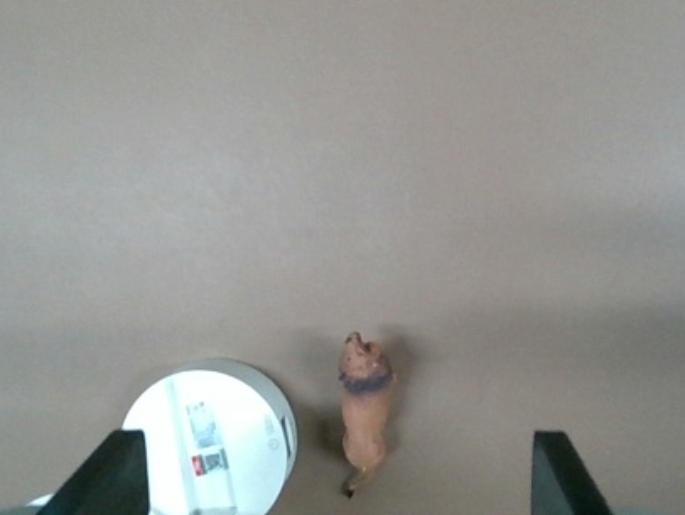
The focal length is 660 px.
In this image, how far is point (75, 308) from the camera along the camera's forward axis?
0.498m

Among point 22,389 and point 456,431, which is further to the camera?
point 22,389

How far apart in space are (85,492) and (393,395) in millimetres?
362

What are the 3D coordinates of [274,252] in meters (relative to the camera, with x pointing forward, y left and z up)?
(0.477, 0.049, 0.004)

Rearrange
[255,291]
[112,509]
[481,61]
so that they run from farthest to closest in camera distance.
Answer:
[255,291]
[481,61]
[112,509]

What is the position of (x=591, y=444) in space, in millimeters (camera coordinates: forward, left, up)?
(460, -177, -133)

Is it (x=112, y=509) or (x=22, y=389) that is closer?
(x=112, y=509)

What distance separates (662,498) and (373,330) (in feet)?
0.775

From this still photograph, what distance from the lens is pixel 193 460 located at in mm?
460

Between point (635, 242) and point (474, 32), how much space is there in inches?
7.31

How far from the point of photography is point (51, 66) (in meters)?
0.489

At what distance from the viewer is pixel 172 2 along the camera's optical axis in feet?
1.560

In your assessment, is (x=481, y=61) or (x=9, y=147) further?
(x=9, y=147)

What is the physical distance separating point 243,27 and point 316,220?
0.149 meters

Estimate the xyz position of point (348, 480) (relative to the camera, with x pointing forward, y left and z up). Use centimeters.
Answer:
(48.2, -0.5, -16.1)

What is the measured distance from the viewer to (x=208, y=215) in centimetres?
48.1

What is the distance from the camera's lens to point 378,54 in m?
0.460

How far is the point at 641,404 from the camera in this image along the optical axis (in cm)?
45.3

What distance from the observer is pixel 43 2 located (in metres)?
0.487

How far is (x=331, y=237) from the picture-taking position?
0.472 metres

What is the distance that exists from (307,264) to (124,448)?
0.334 meters

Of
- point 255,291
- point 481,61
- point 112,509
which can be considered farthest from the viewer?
point 255,291

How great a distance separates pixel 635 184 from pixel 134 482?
1.310 ft
